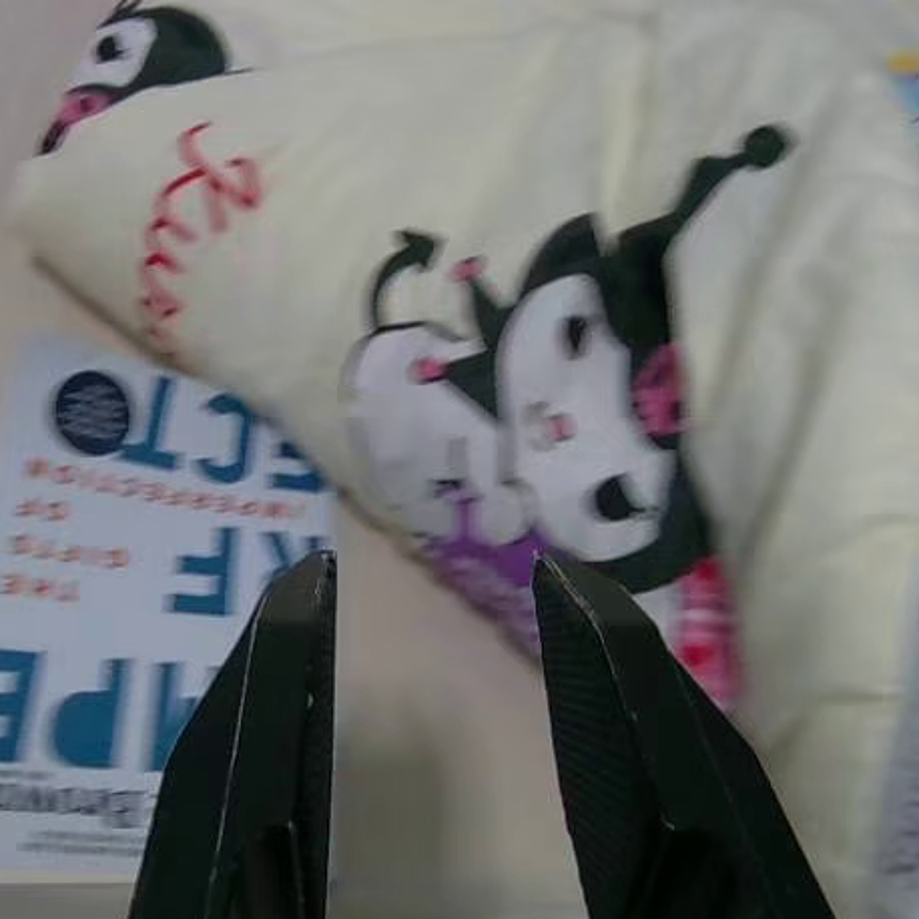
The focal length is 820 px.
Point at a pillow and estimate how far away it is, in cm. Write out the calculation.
Position in the image: (590, 285)
Opposite edges: (433, 568), (858, 60)
Span in the image = √((858 − 433)² + (568 − 60)²) = 662 px
True span ≈ 25.7 cm
Distance = focal length × true span ÷ span in the image = 820 × 25.7 ÷ 662 = 31.8 cm
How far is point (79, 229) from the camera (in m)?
0.37
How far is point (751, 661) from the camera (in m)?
0.27
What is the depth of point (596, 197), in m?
0.33
